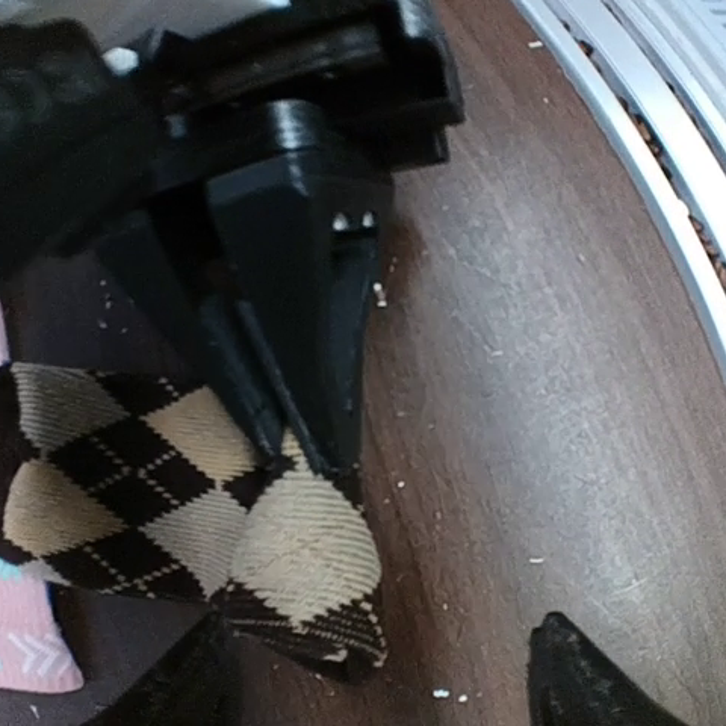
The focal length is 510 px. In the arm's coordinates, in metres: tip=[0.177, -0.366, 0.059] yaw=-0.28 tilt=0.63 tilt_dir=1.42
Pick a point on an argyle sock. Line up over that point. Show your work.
Argyle sock: at (121, 484)
Where the gripper would land: (401, 589)
Offset right in the image ≈ -0.088 m
Offset up in the image ≈ 0.029 m
Image right, in the arm's axes = (cos(yaw), sin(yaw)) = (cos(-0.28), sin(-0.28)) = (0.961, -0.276)
Image up, in the arm's axes = (-sin(yaw), cos(yaw)) = (0.276, 0.961)
Move = offset right · image right + offset up · image up = -0.088 · (0.961, -0.276) + 0.029 · (0.276, 0.961) = (-0.077, 0.052) m
New position = tip + move = (0.177, -0.366) + (-0.077, 0.052) = (0.100, -0.314) m
Distance to move = √((-0.077)² + 0.052²) = 0.093 m
Lined up before moving (within 0.02 m)? 0.093 ≥ 0.02, so no
